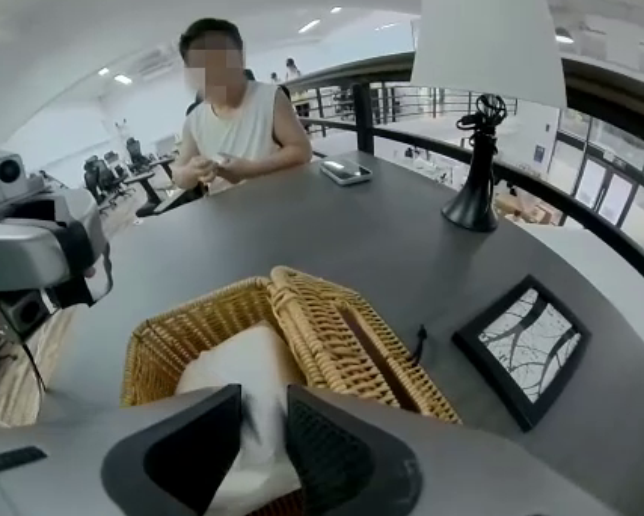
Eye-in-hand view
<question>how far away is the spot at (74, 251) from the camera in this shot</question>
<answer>6.9 cm</answer>
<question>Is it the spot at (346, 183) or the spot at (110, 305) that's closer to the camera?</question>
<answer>The spot at (110, 305)</answer>
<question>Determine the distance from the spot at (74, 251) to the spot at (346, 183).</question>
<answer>50.7 cm</answer>
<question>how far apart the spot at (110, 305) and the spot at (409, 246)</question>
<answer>49.3 cm</answer>
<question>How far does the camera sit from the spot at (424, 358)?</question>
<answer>20.5 cm</answer>
